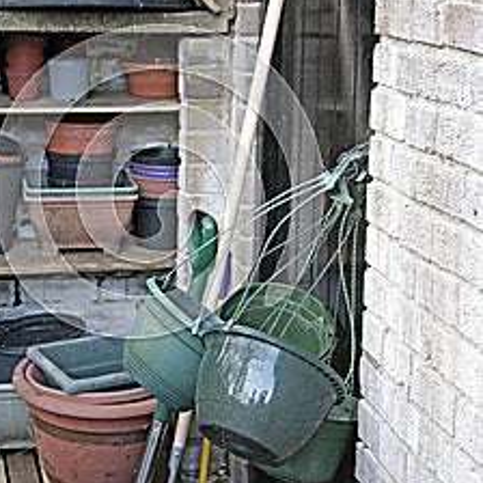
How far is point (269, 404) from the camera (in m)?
2.154
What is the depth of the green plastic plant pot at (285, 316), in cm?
254.1
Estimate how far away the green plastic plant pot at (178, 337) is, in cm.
252.3
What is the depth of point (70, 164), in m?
3.453
